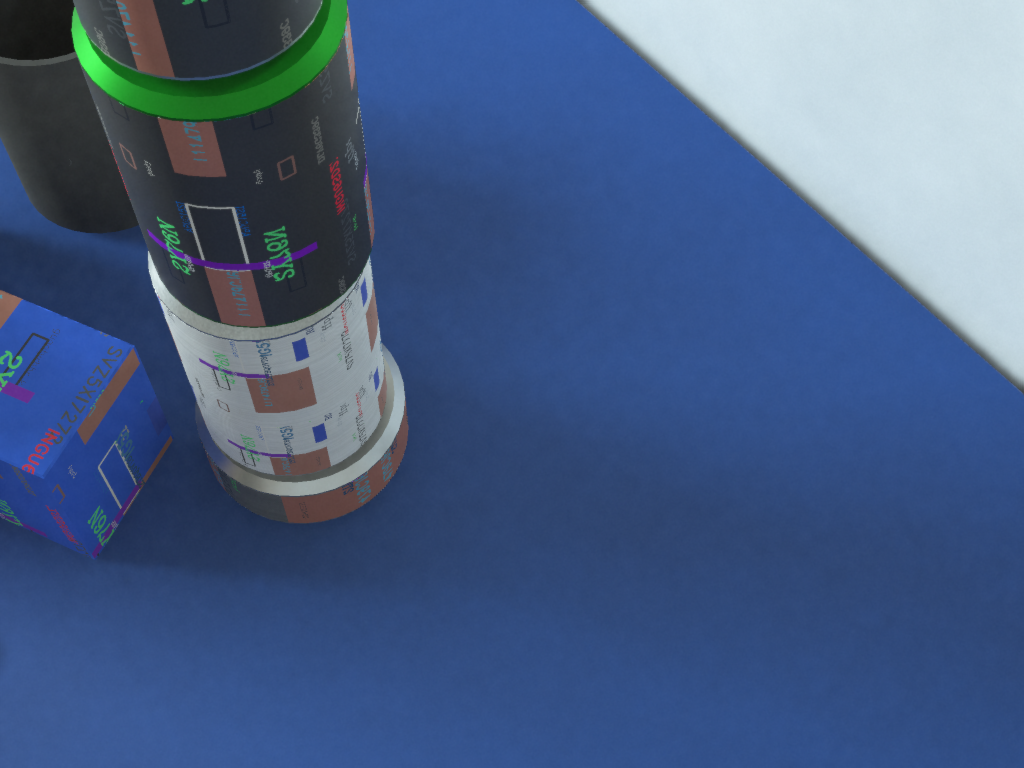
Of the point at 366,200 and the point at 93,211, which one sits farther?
the point at 93,211

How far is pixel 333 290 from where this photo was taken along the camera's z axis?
45.2cm

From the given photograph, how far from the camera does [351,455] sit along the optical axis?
557mm

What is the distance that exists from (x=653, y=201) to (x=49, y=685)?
13.38 inches

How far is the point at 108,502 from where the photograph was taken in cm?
56.2

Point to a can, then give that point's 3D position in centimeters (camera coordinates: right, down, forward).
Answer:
[246, 175], at (-7.3, -5.7, 38.5)

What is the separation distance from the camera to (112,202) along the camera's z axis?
2.078 feet

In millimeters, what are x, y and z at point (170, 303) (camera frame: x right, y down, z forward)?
(-112, -27, 464)

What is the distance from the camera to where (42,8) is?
0.626m

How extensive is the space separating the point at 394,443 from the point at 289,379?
0.093m

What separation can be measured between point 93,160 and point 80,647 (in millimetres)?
207

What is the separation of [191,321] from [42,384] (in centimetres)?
9.5

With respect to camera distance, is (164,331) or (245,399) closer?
(245,399)

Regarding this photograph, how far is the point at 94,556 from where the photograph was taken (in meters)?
0.568

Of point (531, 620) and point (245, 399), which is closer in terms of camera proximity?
point (245, 399)

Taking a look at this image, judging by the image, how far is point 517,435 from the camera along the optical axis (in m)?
0.602

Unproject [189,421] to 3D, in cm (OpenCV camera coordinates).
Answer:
(-13.8, 1.6, 60.3)

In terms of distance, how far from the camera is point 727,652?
1.823 ft
